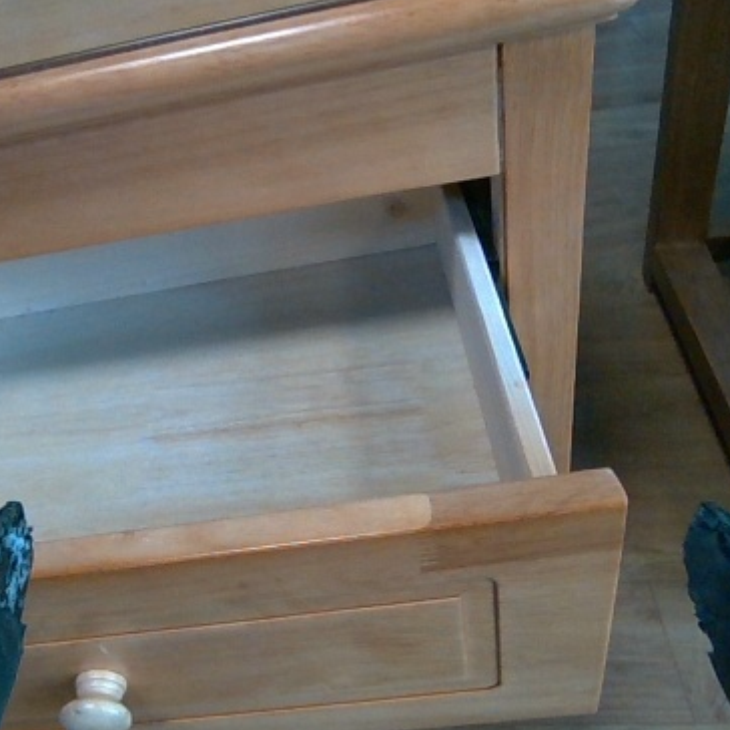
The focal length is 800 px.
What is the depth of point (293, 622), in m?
0.261
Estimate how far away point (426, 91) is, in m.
0.325
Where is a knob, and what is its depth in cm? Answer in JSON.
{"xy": [99, 704], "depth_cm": 27.3}
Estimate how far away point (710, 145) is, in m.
0.743
